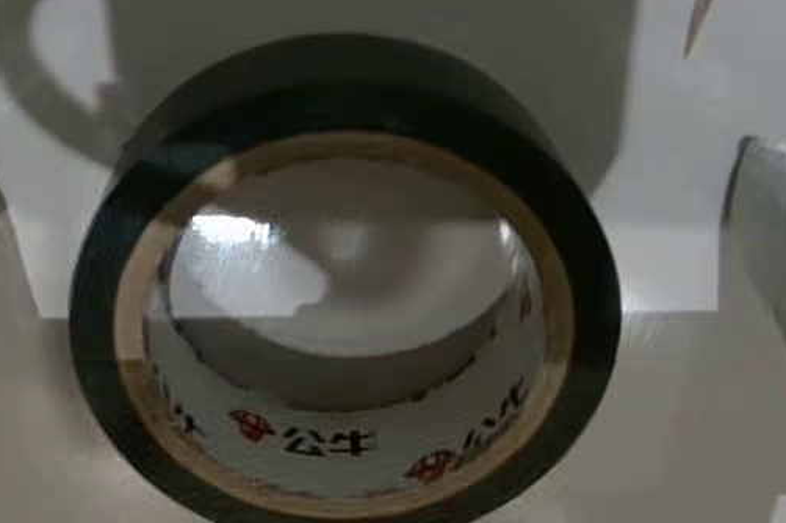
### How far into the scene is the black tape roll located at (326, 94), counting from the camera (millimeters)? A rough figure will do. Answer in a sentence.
Its depth is about 117 mm.

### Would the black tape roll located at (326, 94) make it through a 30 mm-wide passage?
no

